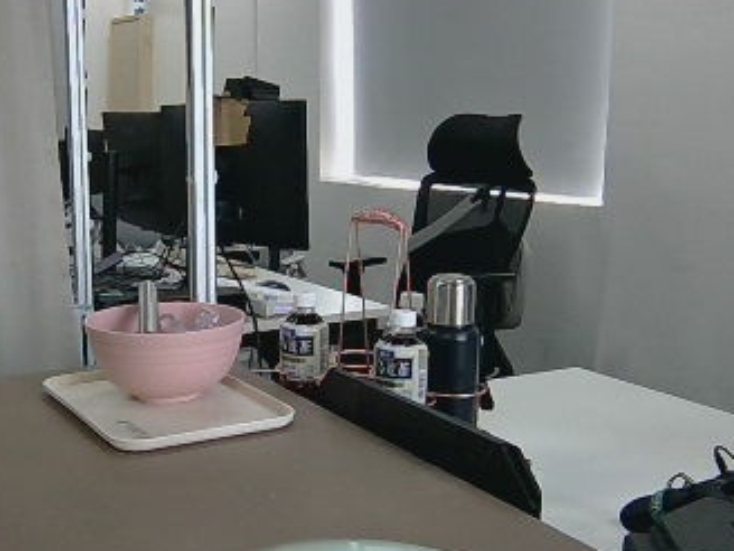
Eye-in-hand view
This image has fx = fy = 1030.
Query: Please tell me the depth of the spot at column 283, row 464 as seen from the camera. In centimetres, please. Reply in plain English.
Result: The distance from the camera to the spot at column 283, row 464 is 102.9 centimetres.
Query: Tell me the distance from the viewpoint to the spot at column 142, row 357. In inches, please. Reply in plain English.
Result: The spot at column 142, row 357 has a depth from the camera of 45.9 inches.
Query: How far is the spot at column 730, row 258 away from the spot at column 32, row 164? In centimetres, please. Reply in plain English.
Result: The 3D distance between the spot at column 730, row 258 and the spot at column 32, row 164 comes to 204.9 centimetres.
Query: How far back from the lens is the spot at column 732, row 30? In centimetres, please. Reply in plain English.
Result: The depth of the spot at column 732, row 30 is 303.4 centimetres.
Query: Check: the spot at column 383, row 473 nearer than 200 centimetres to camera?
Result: Yes.
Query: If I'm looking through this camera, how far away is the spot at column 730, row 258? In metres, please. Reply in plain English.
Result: Seen from the camera, the spot at column 730, row 258 lies at a depth of 3.086 metres.
